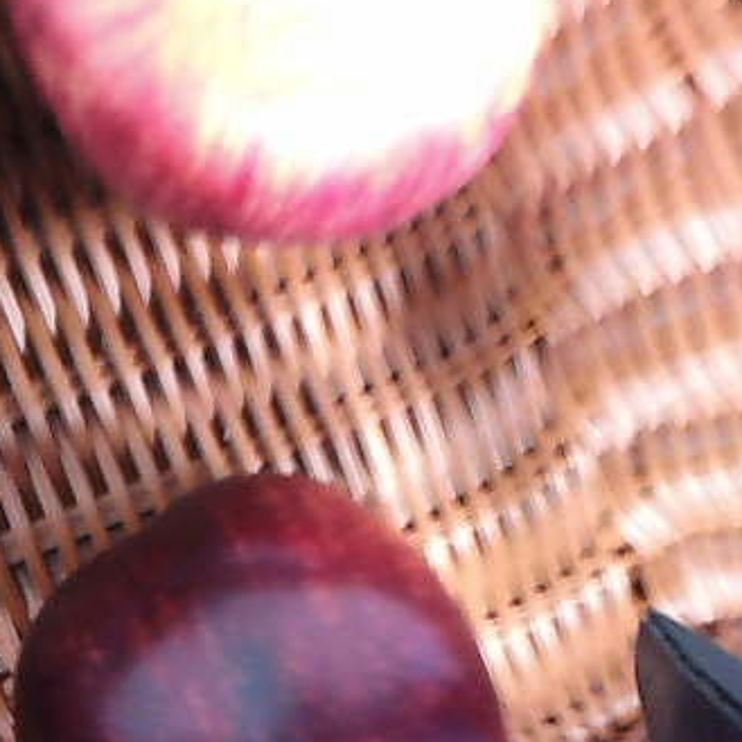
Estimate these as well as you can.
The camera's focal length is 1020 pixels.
Centering the claw on the apple means moving it 0.00 meters to the left and 0.07 meters up.
From the lens, the plum is about 0.11 meters away.
The remaining forward travel before the fingers are even with the basket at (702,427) is 0.05 meters.
In the tool frame, the up-or-down offset from the tool line to the basket is 0.01 meters up.
The lateral shift required before the jaws line up with the basket is 0.06 meters to the right.
